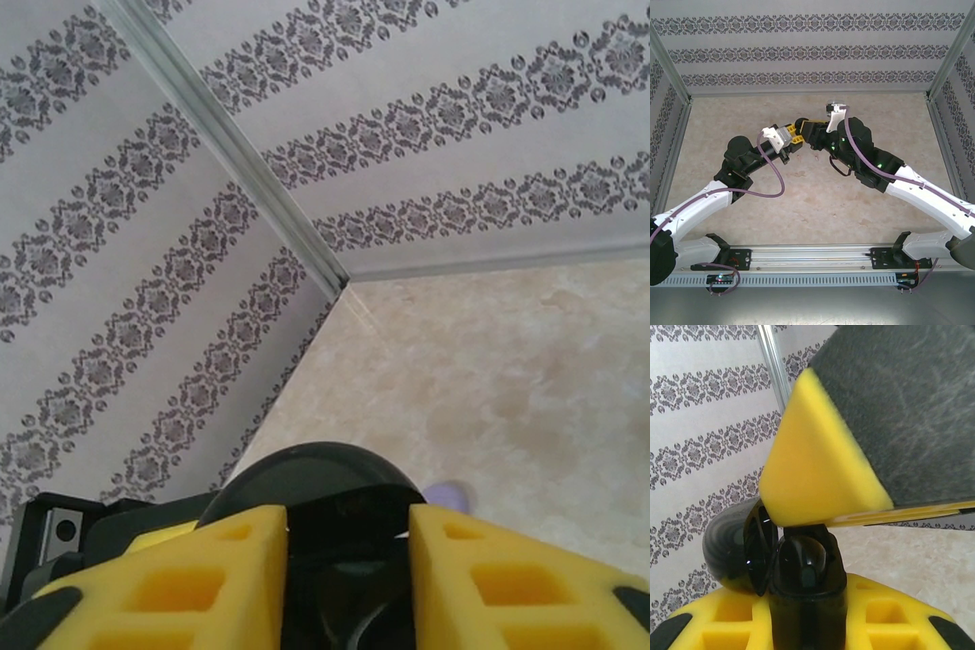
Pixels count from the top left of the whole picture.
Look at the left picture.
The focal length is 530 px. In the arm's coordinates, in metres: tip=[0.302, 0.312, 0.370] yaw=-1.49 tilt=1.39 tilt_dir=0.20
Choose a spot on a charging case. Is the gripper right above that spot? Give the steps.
Charging case: at (320, 474)
Going straight down, the gripper lands at: (349, 531)
Offset right in the image ≈ -0.001 m
Offset up in the image ≈ 0.008 m
Image right, in the arm's axes = (cos(yaw), sin(yaw)) = (cos(-1.49), sin(-1.49)) = (0.081, -0.997)
Image up, in the arm's axes = (-sin(yaw), cos(yaw)) = (0.997, 0.081)
Move = offset right · image right + offset up · image up = -0.001 · (0.081, -0.997) + 0.008 · (0.997, 0.081) = (0.008, 0.002) m
Target = tip + move = (0.302, 0.312) + (0.008, 0.002) = (0.310, 0.314) m
Distance to move = √(0.008² + 0.002²) = 0.008 m
Lined up (within 0.02 m)? 0.008 < 0.02, so yes
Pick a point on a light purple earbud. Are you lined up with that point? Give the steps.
Light purple earbud: at (450, 493)
Going straight down, the gripper lands at: (349, 531)
Offset right in the image ≈ -0.101 m (measured in the arm's xy plane; from this camera angle, the point appears right of the landing spot)
Offset up in the image ≈ 0.246 m
Image right, in the arm's axes = (cos(yaw), sin(yaw)) = (cos(-1.49), sin(-1.49)) = (0.081, -0.997)
Image up, in the arm's axes = (-sin(yaw), cos(yaw)) = (0.997, 0.081)
Move = offset right · image right + offset up · image up = -0.101 · (0.081, -0.997) + 0.246 · (0.997, 0.081) = (0.237, 0.121) m
Target = tip + move = (0.302, 0.312) + (0.237, 0.121) = (0.539, 0.433) m
Distance to move = √(0.237² + 0.121²) = 0.266 m
Lined up (within 0.02 m)? 0.266 ≥ 0.02, so no
